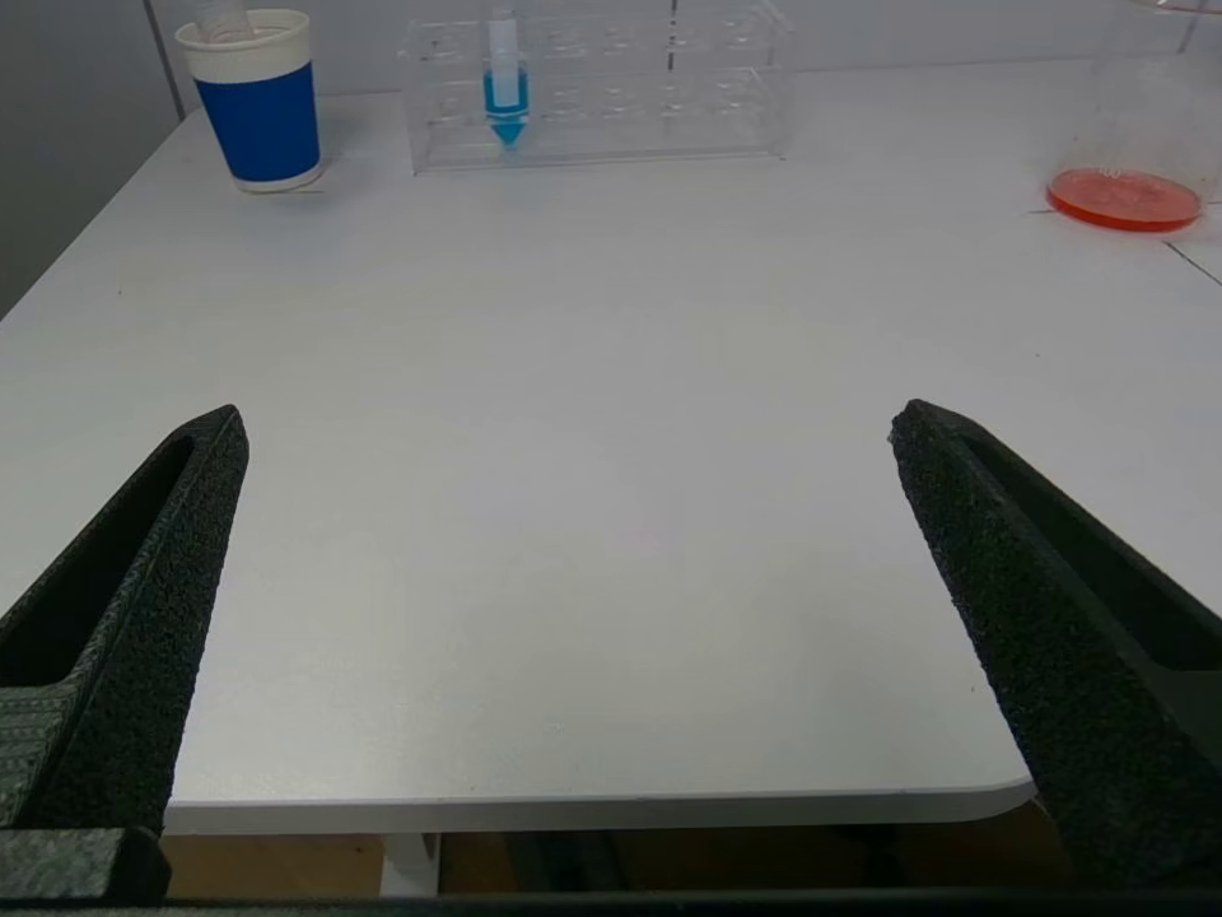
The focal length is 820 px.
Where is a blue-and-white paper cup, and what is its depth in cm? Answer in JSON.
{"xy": [257, 99], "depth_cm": 48.0}
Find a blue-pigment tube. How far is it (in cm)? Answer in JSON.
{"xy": [504, 78], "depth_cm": 51.0}
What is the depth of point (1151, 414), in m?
0.317
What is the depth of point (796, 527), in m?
0.284
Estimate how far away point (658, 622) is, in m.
0.257
